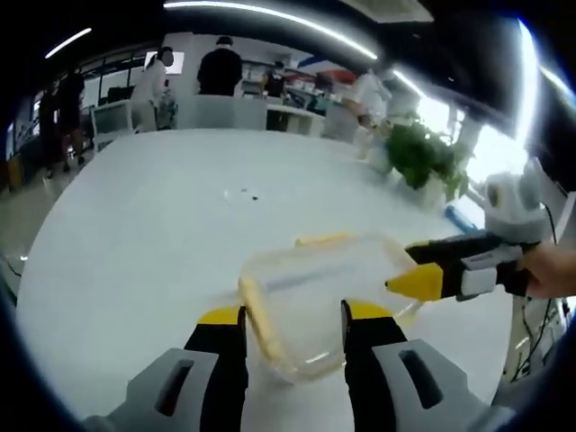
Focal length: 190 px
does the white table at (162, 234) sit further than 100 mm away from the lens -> yep
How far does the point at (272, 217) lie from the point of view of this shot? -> approx. 318 mm
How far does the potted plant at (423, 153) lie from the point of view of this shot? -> approx. 483 mm
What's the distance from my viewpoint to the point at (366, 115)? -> approx. 1098 mm
